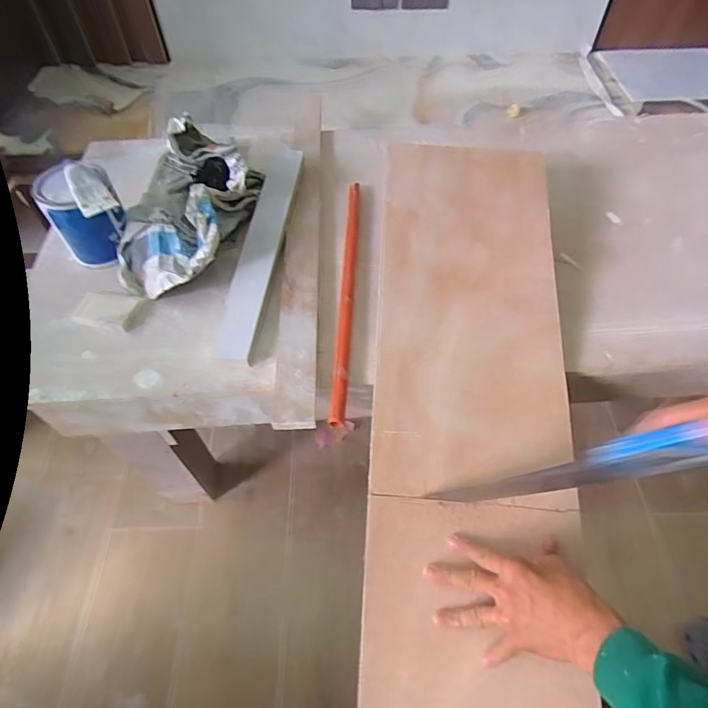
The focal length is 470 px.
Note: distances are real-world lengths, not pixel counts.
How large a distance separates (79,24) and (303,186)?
895 mm

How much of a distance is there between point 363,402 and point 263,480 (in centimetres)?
54.1

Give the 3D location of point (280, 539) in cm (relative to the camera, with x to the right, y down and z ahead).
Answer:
(-16.0, 40.1, 100.8)

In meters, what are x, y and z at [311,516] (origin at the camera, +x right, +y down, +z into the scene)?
(-0.095, 0.366, 1.049)

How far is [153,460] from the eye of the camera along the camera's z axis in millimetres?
885

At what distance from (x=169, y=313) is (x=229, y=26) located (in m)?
0.978

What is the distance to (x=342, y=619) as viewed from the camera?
944 mm

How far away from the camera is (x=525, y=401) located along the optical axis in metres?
0.594

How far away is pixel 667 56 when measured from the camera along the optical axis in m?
1.253

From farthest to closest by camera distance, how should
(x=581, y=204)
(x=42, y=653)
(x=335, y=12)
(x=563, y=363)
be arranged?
(x=335, y=12) → (x=42, y=653) → (x=581, y=204) → (x=563, y=363)

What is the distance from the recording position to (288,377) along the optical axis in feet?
1.967

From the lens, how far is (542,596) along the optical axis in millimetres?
435

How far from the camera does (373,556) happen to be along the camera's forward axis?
52.4cm

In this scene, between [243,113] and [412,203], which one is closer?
[412,203]

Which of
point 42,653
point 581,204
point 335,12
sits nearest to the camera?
point 581,204

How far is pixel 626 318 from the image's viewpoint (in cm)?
67.2

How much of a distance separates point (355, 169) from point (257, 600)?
87.6 cm

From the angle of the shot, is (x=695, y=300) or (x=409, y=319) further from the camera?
(x=695, y=300)

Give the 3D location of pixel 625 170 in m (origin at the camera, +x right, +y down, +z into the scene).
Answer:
(0.495, -0.334, 0.848)

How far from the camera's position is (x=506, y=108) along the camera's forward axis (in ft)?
3.729

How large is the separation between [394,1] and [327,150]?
0.604m

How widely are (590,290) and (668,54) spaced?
3.366ft
